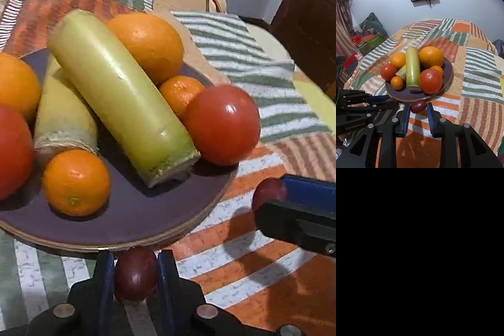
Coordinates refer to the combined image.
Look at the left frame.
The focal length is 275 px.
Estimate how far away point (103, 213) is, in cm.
15.0
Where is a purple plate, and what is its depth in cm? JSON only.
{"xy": [137, 213], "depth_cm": 15.0}
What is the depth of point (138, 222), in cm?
14.4
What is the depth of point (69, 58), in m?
0.14
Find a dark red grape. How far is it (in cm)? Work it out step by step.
Location: (135, 273)
Edge pixels: (132, 247), (140, 302)
Size in the image = sqrt((140 - 132)^2 + (302 - 247)^2) = 56 px
Real size: about 2.4 cm
Distance = focal length * real size / size in the image = 275 * 2.4 / 56 = 11.8 cm
